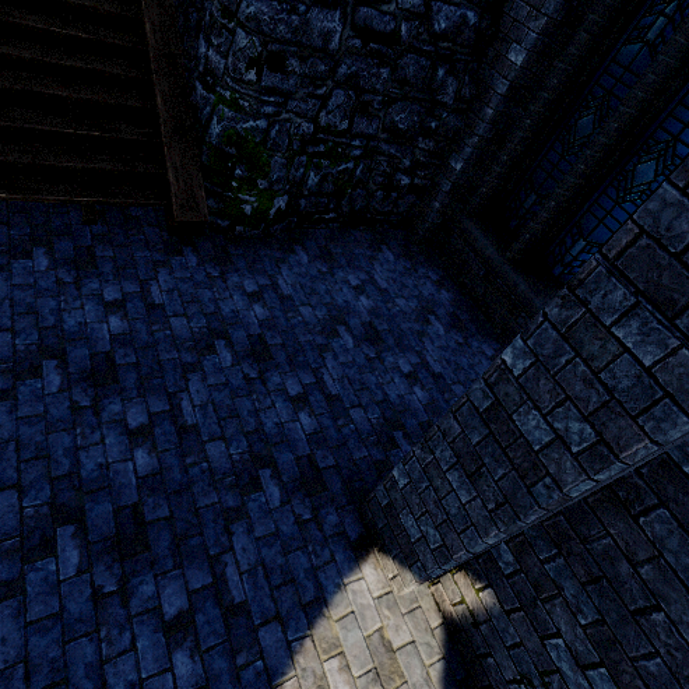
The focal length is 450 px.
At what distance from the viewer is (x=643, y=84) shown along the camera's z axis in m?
4.47

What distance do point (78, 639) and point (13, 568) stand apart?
0.64 meters

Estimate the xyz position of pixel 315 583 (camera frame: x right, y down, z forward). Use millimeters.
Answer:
(-228, 1875, 3589)

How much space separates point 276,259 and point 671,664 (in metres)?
5.23

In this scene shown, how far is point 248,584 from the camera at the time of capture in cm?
343

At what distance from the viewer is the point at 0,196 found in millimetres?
4323

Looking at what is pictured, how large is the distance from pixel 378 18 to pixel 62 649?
6.28m

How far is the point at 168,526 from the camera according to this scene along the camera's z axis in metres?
3.49

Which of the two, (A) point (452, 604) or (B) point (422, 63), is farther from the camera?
(B) point (422, 63)

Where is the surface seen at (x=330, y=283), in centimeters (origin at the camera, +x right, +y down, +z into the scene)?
(-18, -84, 600)

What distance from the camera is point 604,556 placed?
8.10ft

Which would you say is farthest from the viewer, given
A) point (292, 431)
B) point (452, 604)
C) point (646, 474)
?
point (292, 431)

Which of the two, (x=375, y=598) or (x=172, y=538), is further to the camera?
(x=375, y=598)

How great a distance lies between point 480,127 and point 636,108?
75.8 inches

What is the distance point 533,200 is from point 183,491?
5.68m

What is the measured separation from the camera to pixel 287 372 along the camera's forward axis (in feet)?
15.8

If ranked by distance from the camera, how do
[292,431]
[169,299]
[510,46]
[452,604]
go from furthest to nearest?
[510,46], [169,299], [292,431], [452,604]

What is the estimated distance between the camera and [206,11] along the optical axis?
5.00 meters

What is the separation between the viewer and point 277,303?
5.41 meters

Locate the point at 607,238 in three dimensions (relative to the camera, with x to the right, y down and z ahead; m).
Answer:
(3.23, -1.31, 5.41)

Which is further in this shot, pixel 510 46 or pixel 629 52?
pixel 510 46

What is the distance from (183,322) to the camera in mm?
4758

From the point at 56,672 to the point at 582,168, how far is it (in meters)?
6.51
